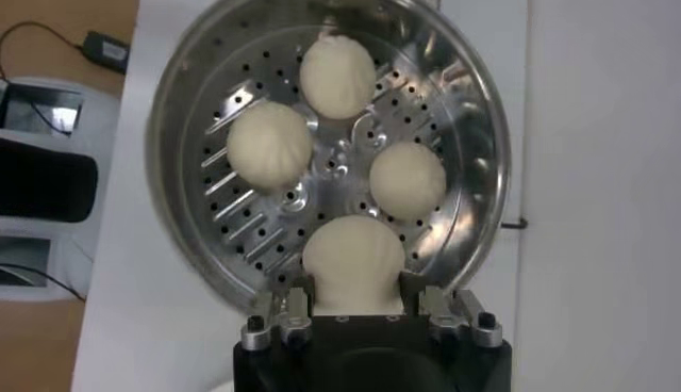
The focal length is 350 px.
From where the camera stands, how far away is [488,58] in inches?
22.17

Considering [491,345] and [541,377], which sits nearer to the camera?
[491,345]

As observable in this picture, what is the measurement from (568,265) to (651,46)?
15.51 inches

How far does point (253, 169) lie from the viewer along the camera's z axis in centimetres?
29.6

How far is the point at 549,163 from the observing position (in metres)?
0.544

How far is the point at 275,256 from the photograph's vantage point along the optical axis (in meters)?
0.327

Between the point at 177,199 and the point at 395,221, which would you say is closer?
the point at 177,199

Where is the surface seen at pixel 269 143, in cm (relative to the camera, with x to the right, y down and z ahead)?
(-6.1, -4.9, 28.9)

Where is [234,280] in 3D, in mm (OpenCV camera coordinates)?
(-96, 68, 308)

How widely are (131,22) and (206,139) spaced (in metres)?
1.156

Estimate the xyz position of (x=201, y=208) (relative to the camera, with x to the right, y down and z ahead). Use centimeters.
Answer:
(-12.8, 0.5, 31.6)

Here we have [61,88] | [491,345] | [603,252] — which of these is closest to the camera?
[491,345]

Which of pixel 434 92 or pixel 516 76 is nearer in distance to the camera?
pixel 434 92

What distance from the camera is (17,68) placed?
1.093 metres

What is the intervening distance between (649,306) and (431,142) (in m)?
0.493

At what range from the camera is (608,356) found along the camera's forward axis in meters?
0.529

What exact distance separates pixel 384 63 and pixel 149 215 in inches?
13.59

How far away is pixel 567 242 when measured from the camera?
21.09 inches

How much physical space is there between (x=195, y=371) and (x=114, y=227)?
8.22 inches

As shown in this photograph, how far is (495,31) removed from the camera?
0.569 meters

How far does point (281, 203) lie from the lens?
0.332 meters

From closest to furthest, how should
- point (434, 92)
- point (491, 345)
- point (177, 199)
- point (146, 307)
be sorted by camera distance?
point (491, 345) → point (177, 199) → point (434, 92) → point (146, 307)

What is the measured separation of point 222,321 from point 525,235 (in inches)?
17.69
